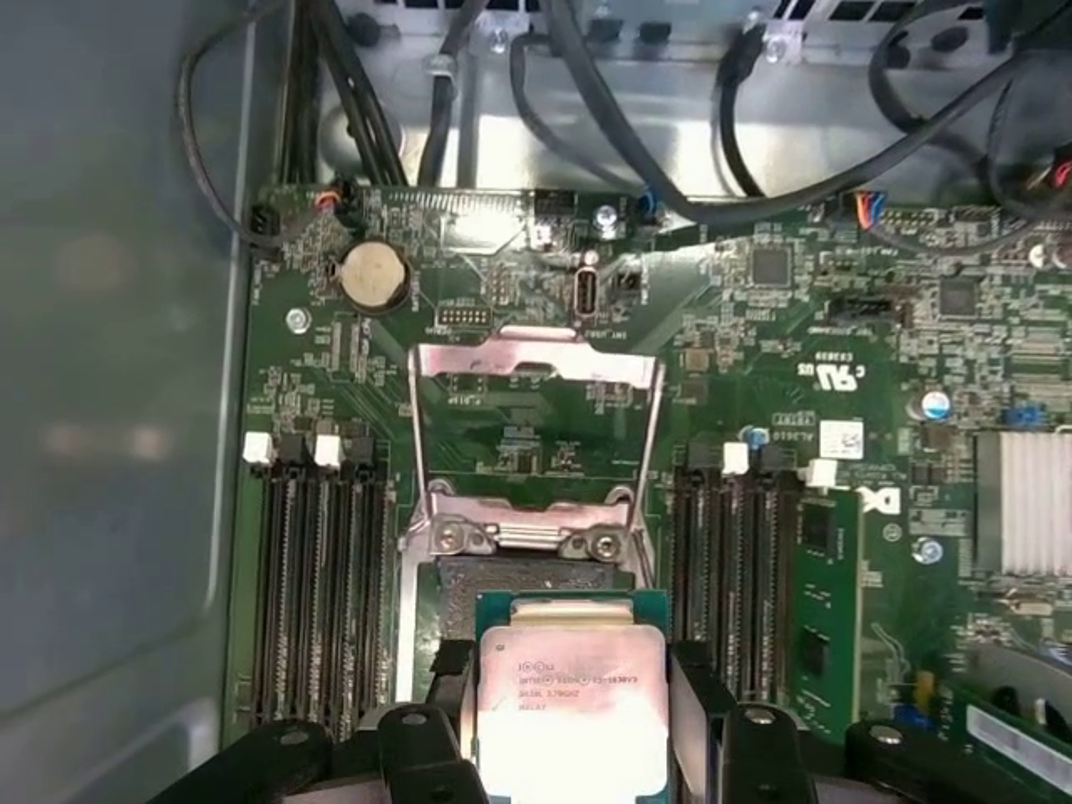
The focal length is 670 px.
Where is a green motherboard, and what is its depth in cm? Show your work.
Pixel: (821, 355)
Opposite edges: (250, 464), (977, 464)
Span in the image = 977 - 250 = 727 px
Physical span ≈ 21.6 cm
Distance = focal length × physical span / span in the image = 670 × 21.6 / 727 = 19.9 cm
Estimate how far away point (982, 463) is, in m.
0.198
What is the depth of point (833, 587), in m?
0.174
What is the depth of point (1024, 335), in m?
0.203
